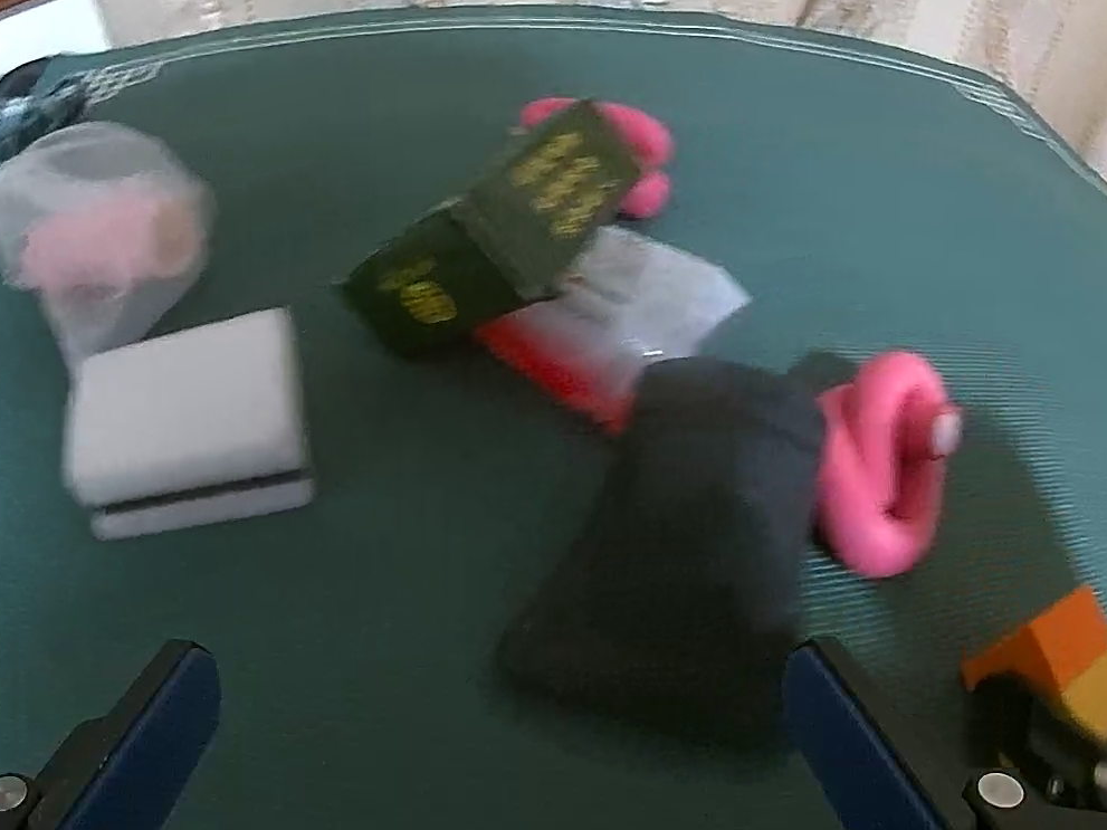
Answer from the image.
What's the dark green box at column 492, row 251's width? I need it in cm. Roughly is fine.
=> 3 cm.
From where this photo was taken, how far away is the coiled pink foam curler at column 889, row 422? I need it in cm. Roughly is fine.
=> 17 cm.
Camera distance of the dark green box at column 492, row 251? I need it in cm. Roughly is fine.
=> 15 cm.
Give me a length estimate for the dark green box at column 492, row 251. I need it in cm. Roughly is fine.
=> 9 cm.
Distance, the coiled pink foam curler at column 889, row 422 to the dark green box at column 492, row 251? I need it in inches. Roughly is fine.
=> 5 in.
